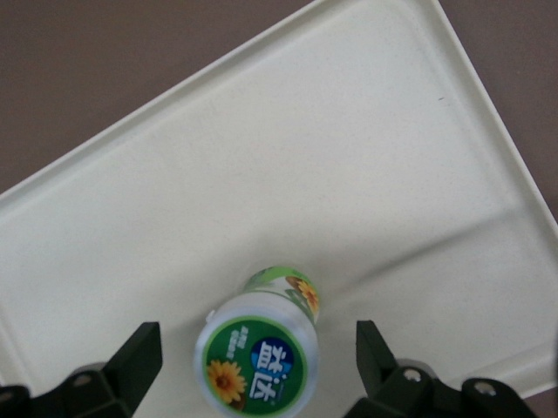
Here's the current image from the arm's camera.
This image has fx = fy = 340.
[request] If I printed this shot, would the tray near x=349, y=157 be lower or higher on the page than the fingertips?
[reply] higher
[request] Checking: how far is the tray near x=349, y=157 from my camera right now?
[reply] roughly 21.4cm
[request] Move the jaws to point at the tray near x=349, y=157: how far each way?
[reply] right by 5.2cm, up by 7.8cm
